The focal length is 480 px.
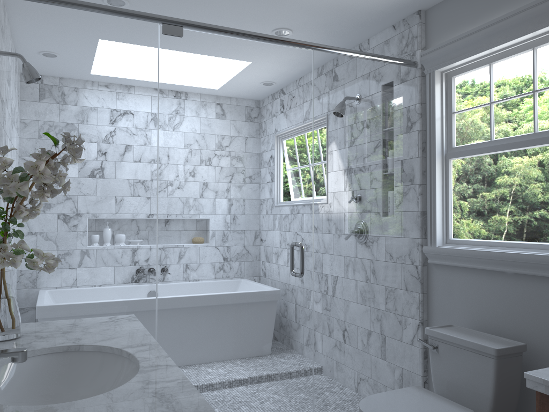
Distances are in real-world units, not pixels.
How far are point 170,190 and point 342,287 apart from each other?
267cm

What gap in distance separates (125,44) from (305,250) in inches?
162

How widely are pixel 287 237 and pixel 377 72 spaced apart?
271cm

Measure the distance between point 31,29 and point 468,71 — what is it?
5672mm

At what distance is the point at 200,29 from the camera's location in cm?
231

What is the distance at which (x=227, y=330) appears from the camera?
5.26 metres

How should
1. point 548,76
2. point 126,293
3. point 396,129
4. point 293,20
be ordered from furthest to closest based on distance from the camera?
point 548,76
point 396,129
point 126,293
point 293,20

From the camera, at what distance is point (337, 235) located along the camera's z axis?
228 inches

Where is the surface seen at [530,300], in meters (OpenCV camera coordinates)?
(1.19, 0.44, 2.21)

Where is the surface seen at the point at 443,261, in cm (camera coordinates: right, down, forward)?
(95, 31, 268)

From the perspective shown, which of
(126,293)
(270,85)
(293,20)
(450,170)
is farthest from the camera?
(270,85)

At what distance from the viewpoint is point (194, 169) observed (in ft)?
22.1

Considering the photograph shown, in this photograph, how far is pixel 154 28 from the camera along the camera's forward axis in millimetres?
6266

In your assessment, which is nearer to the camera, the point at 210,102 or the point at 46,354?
the point at 46,354

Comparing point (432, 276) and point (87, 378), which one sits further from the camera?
point (432, 276)

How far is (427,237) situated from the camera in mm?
2832

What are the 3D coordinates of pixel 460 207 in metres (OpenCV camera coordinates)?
(5.54, 0.06, 14.18)

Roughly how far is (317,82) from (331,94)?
35 cm

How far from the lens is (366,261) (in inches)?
217

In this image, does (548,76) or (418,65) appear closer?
(418,65)

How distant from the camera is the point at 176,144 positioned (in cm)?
682

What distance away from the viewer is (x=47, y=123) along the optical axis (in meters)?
6.52

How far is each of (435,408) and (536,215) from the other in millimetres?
12632
